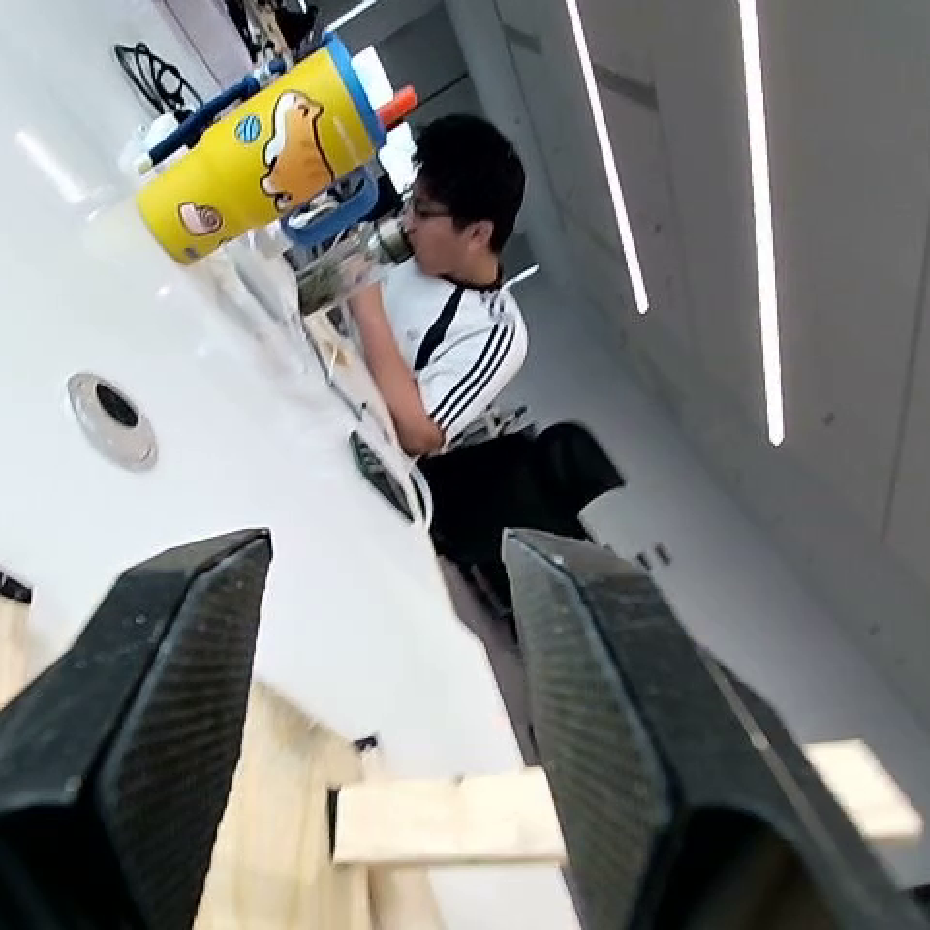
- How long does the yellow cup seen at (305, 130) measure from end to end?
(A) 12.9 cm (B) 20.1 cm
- B
